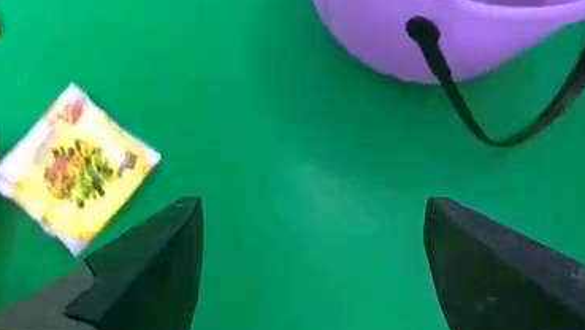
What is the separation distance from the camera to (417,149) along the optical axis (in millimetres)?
336

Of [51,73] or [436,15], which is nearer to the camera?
[436,15]

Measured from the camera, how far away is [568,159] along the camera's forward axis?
13.34 inches

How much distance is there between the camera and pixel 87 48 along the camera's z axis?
1.124 ft

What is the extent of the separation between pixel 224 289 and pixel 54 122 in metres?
0.149

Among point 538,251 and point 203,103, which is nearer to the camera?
point 538,251

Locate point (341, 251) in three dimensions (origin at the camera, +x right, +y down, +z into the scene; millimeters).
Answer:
(30, 53, 322)

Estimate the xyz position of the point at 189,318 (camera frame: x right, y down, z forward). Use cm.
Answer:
(-1.9, 2.8, 9.7)

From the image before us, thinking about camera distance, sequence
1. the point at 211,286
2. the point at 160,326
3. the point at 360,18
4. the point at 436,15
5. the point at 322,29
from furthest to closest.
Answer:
the point at 322,29
the point at 211,286
the point at 360,18
the point at 436,15
the point at 160,326

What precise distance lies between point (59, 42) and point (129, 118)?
76 millimetres

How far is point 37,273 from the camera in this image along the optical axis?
31.3 cm

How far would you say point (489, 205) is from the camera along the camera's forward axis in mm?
331

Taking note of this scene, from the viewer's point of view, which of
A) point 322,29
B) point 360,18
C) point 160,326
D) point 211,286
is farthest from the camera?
point 322,29

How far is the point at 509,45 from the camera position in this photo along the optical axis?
241mm

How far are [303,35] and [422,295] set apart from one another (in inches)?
7.29

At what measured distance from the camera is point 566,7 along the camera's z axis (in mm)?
207

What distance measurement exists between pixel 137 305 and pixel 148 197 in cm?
26.6

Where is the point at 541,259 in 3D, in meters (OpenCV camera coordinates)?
(0.037, 0.014, 0.079)

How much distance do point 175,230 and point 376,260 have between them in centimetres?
25.1

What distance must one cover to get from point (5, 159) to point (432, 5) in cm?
26.6

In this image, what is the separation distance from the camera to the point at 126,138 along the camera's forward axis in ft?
1.062

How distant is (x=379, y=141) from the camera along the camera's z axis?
1.104 ft

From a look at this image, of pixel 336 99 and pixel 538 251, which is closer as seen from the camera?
pixel 538 251
